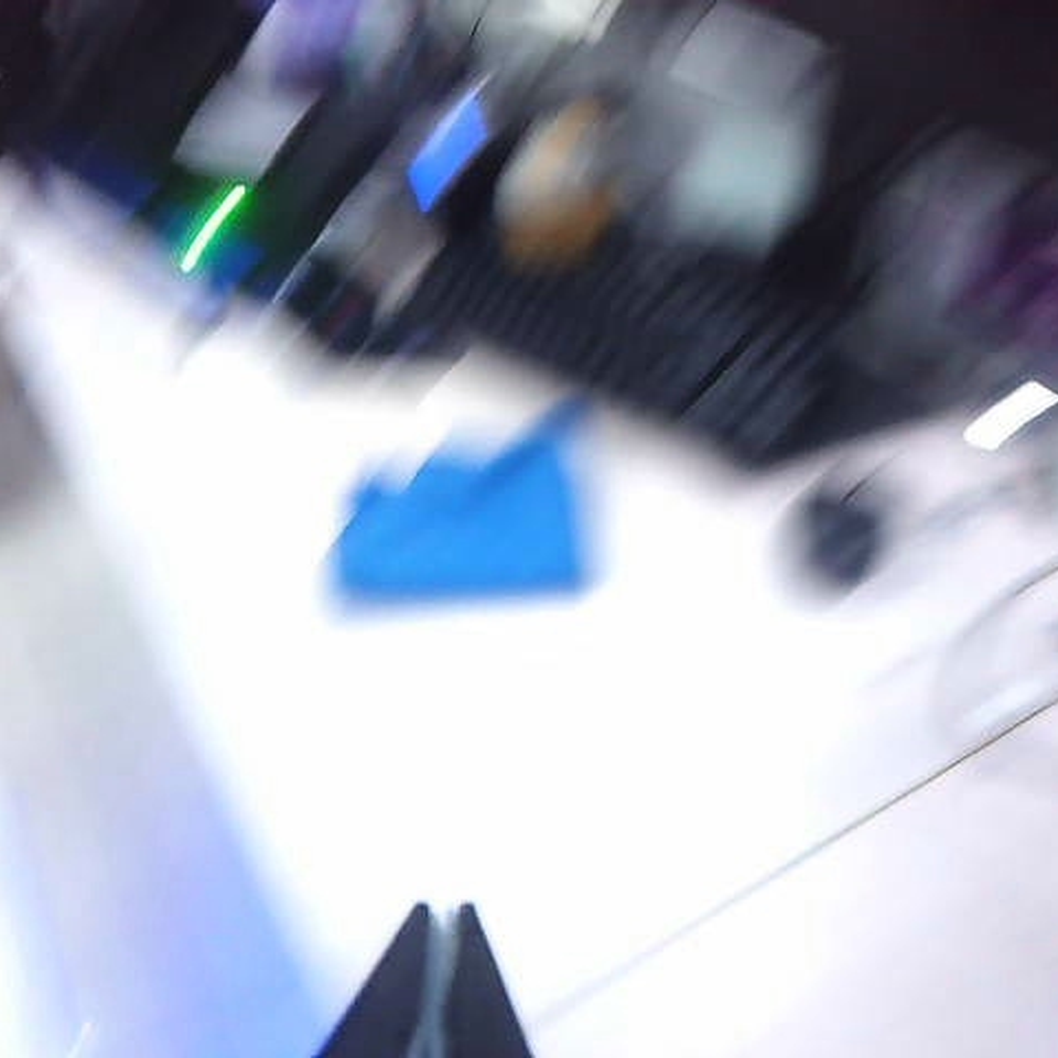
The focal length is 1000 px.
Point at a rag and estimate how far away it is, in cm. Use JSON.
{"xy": [468, 530], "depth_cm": 64.5}
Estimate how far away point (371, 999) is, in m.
0.081
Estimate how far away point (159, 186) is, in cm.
34.2
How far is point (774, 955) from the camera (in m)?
0.448
